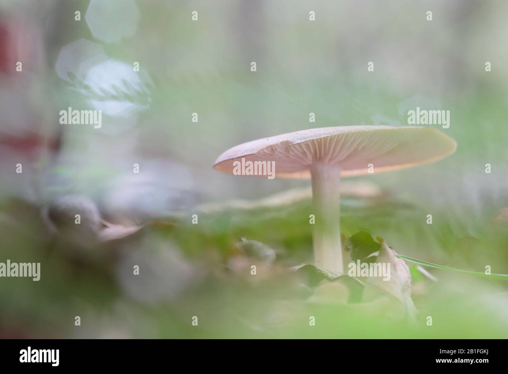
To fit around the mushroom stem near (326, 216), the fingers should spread 0.7 centimetres.
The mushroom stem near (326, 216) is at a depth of 11.7 centimetres.
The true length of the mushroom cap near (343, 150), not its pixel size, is 6.7 centimetres.
